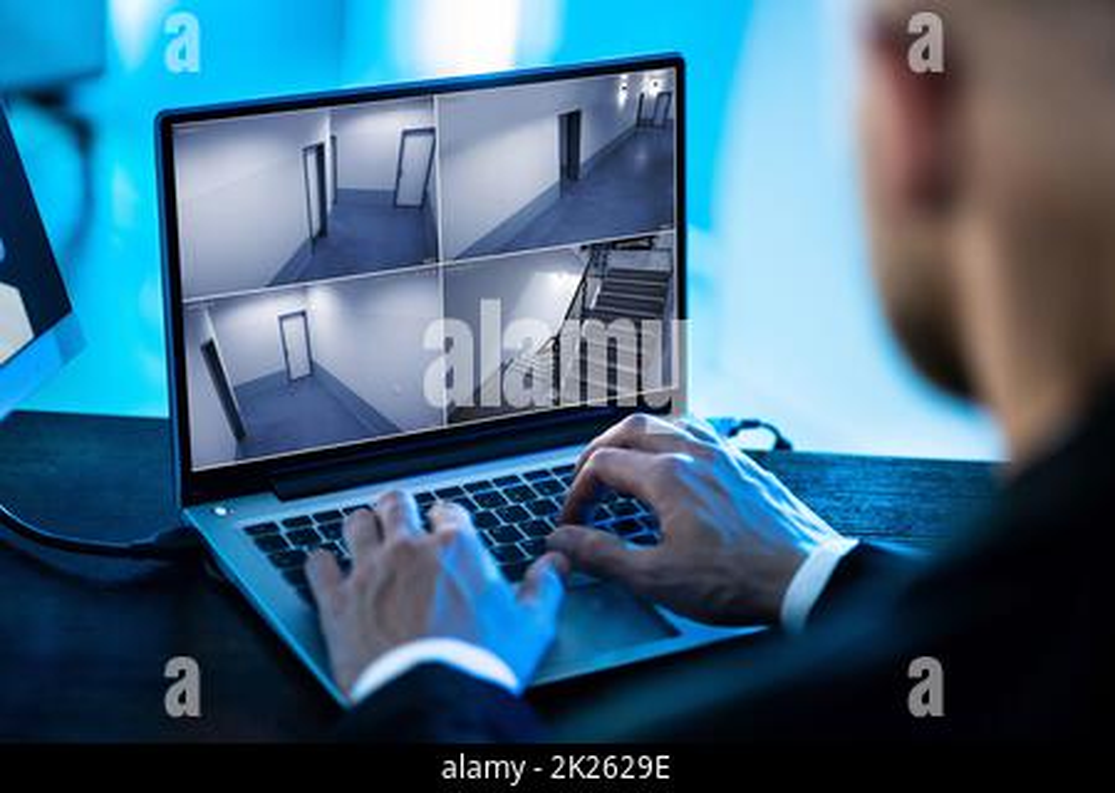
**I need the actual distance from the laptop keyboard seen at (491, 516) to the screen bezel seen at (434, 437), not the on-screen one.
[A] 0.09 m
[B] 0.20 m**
[A] 0.09 m

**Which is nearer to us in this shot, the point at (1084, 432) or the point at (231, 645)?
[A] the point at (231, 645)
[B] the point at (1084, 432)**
[B] the point at (1084, 432)

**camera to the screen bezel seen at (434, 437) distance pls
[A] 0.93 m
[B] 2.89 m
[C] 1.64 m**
[C] 1.64 m

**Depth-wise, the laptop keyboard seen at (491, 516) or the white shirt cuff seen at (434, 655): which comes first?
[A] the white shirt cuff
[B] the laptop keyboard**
[A] the white shirt cuff

